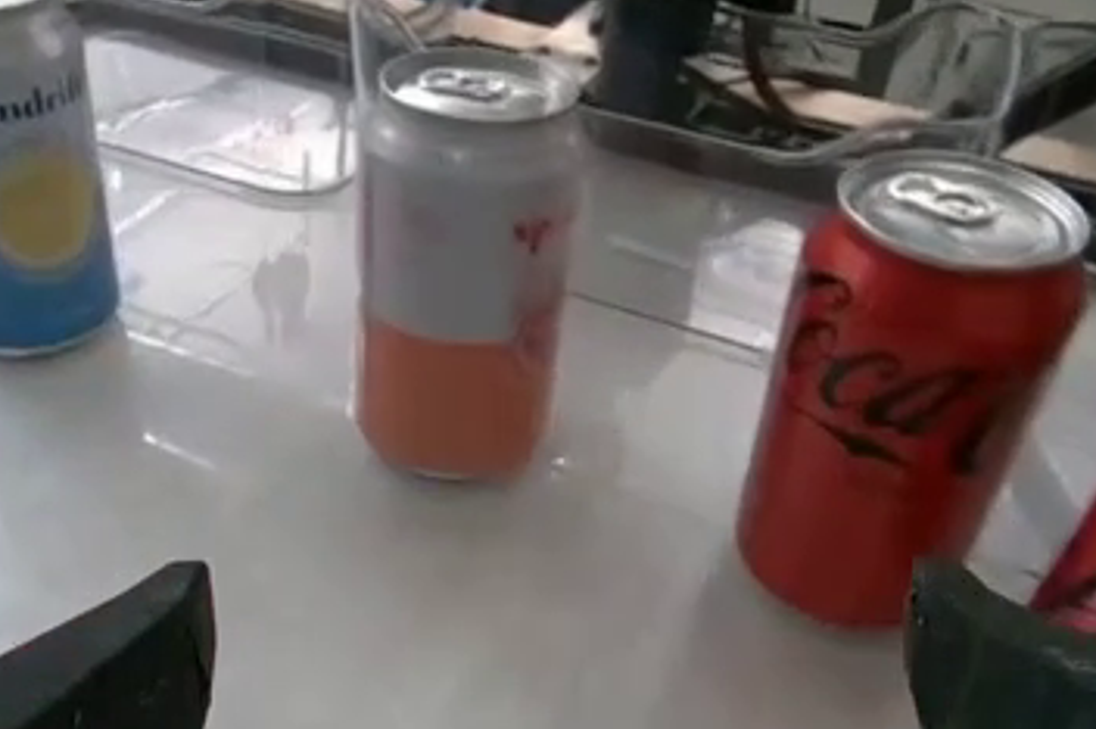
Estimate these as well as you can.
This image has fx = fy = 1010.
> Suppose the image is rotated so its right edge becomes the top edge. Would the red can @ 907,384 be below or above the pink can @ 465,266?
above
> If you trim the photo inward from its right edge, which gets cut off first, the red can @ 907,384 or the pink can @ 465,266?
the red can
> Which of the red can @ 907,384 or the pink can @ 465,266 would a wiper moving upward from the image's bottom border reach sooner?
the red can
